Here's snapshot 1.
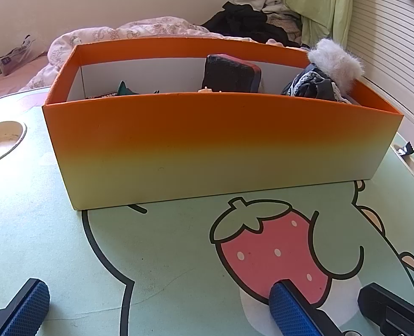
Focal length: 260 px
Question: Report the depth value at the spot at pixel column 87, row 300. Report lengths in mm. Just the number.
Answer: 99

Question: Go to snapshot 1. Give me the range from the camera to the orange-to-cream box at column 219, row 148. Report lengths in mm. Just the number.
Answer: 137

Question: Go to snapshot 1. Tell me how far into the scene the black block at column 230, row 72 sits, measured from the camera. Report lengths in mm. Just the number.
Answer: 188

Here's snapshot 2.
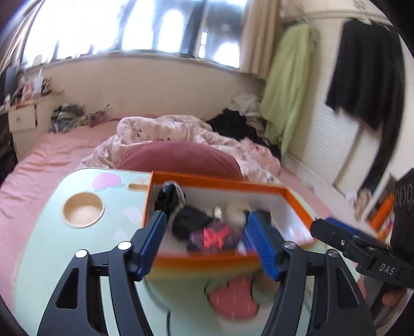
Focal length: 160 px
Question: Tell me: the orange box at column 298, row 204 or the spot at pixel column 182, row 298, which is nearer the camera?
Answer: spot at pixel column 182, row 298

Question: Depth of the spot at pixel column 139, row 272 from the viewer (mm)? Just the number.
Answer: 57

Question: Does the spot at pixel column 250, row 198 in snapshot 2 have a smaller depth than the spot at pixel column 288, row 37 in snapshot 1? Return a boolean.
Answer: true

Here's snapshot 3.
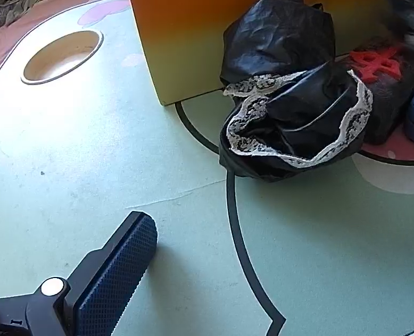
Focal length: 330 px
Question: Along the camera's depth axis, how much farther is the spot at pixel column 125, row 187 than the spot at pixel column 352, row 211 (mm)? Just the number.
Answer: 30

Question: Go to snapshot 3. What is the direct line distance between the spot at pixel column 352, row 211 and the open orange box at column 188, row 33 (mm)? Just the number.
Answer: 111

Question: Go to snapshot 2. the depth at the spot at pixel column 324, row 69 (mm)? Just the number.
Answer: 683

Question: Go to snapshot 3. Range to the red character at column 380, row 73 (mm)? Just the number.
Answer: 126

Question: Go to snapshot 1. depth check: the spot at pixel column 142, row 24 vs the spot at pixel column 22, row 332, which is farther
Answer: spot at pixel column 142, row 24

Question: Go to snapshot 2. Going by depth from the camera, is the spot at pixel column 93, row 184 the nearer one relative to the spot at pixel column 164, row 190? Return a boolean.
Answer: false

